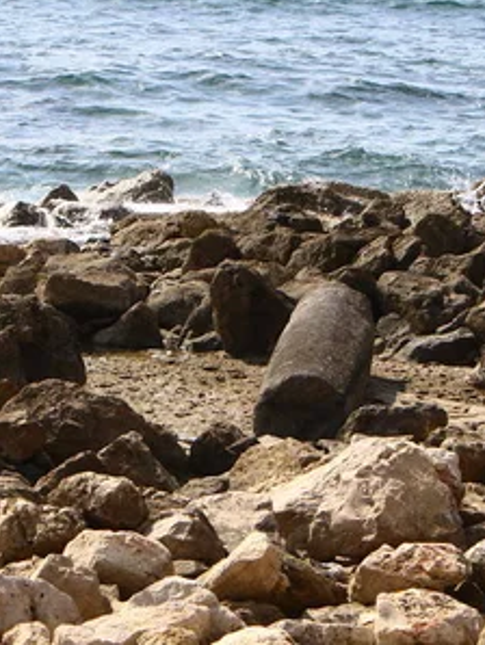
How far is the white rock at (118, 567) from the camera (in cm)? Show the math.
Edges: (76, 535), (161, 579)
Real size ≈ 33.8 cm
Size in pixels = √((161 - 76)² + (579 - 535)²) = 96 px
Focal length ≈ 4740 px
Depth = focal length · real size / size in pixels = 4740 · 33.8 / 96 = 1668.9 cm
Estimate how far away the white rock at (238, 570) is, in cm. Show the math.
Edges: (198, 579), (288, 579)
Real size ≈ 31.2 cm
Size in pixels = 288 - 198 = 90 px
Depth = focal length · real size / size in pixels = 4740 · 31.2 / 90 = 1643.2 cm
